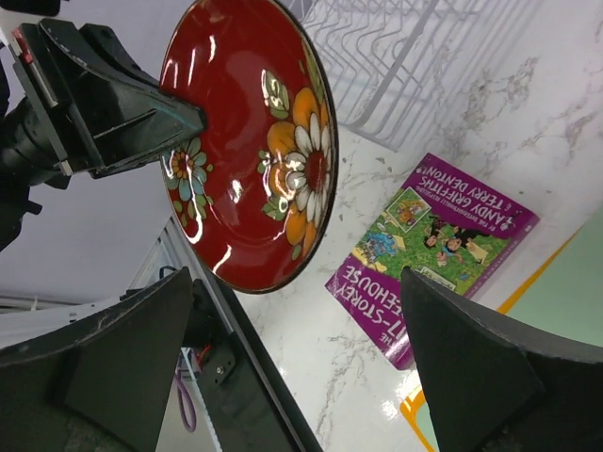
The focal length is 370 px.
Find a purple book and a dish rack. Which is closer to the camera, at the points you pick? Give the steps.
Purple book: at (447, 226), depth ≈ 37.0 cm
Dish rack: at (400, 58), depth ≈ 50.1 cm
Depths: 37.0 < 50.1
Closer to the camera: purple book
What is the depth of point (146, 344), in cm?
10.4
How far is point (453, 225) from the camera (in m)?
0.365
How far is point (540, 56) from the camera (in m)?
0.375
